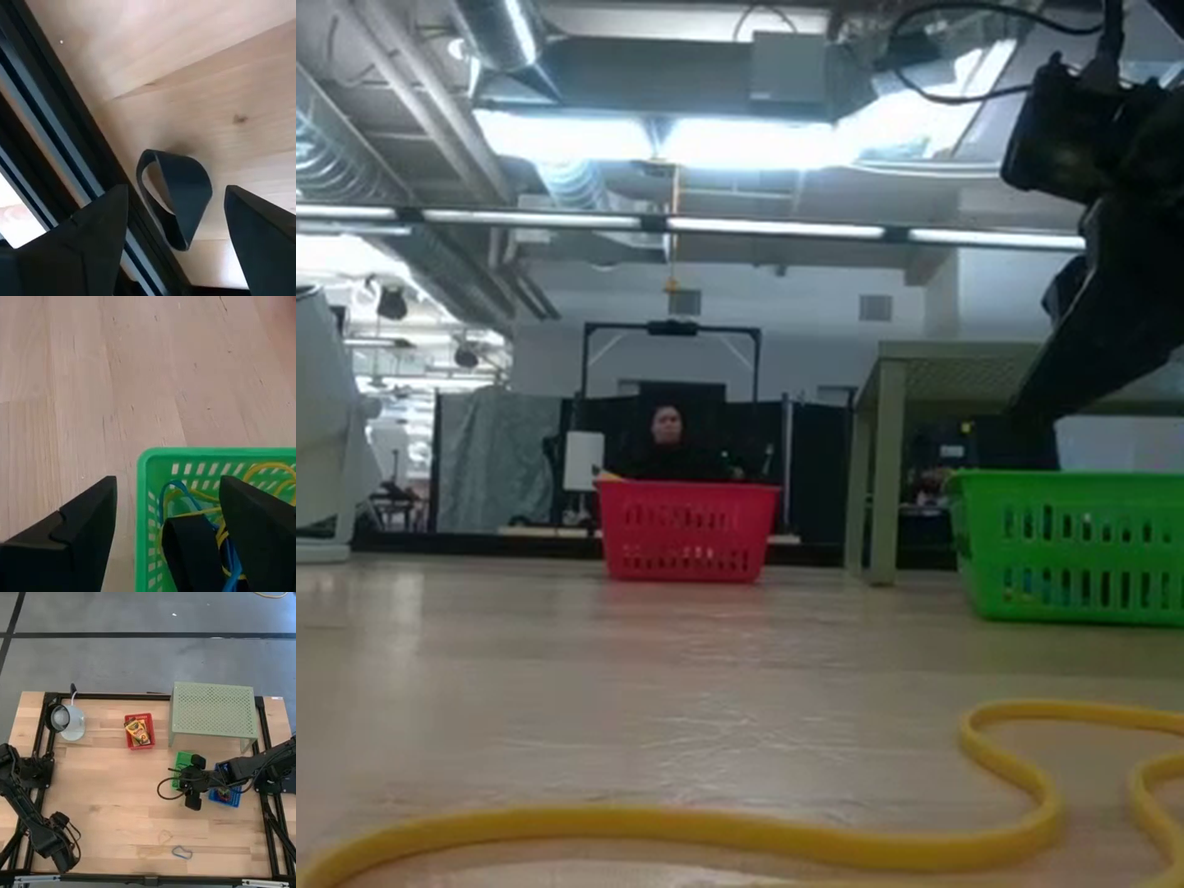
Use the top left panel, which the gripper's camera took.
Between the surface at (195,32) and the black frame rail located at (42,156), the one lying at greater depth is the black frame rail located at (42,156).
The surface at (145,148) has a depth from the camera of 140 mm.
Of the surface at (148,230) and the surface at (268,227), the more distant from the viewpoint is the surface at (148,230).
